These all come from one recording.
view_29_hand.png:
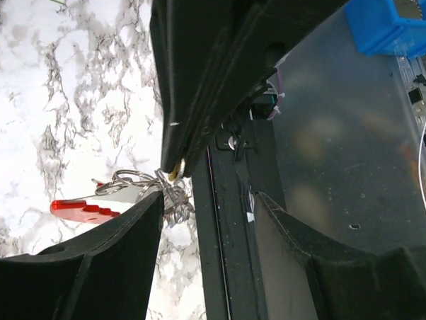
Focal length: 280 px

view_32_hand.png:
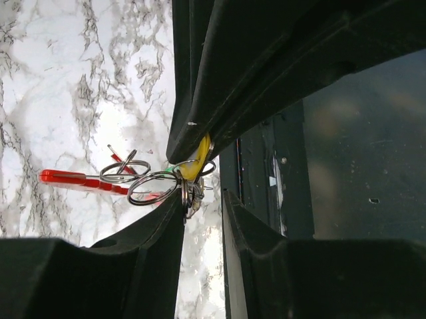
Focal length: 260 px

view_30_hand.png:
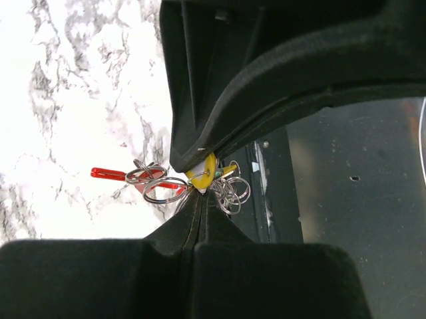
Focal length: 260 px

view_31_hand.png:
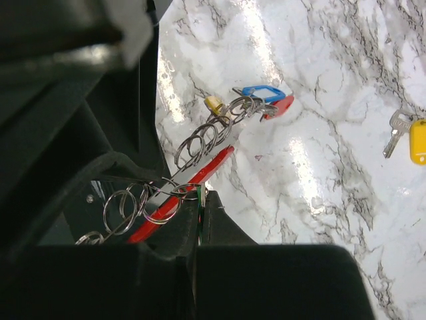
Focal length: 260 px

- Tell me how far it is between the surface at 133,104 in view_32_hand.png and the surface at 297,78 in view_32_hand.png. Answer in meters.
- 0.368 metres
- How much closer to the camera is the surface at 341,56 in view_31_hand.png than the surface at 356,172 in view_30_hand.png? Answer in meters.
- 0.210 metres
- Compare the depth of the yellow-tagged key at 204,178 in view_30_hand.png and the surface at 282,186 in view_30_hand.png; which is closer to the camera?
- the yellow-tagged key at 204,178 in view_30_hand.png
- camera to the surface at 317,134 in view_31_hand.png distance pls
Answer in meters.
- 0.295 metres
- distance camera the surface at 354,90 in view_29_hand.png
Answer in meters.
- 0.603 metres
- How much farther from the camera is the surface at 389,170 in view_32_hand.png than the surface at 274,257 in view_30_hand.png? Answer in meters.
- 0.471 metres
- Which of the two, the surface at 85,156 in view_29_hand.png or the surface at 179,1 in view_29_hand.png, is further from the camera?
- the surface at 85,156 in view_29_hand.png
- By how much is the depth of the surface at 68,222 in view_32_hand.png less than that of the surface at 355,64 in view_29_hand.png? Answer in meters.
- 0.274 metres
